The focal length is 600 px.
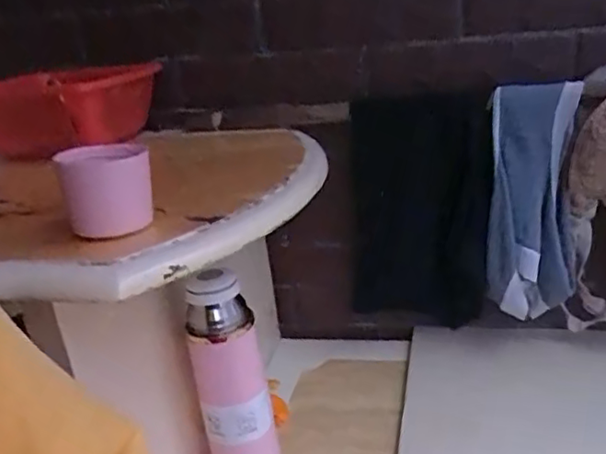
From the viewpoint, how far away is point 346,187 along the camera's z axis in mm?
774

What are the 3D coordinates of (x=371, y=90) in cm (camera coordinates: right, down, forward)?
(8.0, -15.9, 69.9)

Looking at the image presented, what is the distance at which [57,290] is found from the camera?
1.253ft

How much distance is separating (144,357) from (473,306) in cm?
43.9

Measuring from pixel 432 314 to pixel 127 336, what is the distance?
0.432 m

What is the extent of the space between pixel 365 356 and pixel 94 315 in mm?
406

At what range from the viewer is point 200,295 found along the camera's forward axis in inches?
20.75

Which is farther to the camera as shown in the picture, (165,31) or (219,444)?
(165,31)

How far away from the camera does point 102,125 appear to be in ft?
2.082

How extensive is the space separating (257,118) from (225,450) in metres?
0.433

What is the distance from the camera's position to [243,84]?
2.647ft

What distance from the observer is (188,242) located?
1.355ft

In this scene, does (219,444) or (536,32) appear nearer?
(219,444)

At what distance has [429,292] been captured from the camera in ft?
2.639

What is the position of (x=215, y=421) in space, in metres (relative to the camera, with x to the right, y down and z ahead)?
(-0.081, 0.181, 0.566)

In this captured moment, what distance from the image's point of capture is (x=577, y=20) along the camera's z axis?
2.163 feet

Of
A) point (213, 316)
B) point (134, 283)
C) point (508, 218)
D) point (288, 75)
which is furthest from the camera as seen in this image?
point (288, 75)

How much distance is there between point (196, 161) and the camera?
66.8 centimetres

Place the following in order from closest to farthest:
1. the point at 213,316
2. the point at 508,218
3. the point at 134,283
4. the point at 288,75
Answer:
the point at 134,283 → the point at 213,316 → the point at 508,218 → the point at 288,75

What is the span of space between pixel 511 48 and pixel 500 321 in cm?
35.4

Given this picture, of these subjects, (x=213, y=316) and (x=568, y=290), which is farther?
(x=568, y=290)

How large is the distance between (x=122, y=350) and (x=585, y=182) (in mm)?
522

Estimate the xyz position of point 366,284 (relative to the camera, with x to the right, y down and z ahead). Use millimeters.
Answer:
(89, 80, 836)
